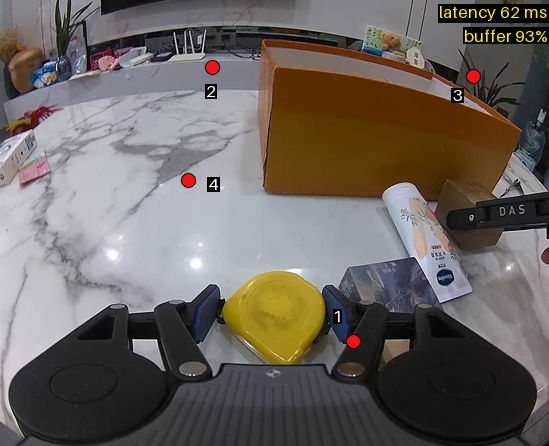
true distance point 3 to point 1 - 178.5cm
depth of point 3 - 108.9cm
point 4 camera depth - 21.9cm
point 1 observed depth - 7.2cm
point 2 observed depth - 105.2cm
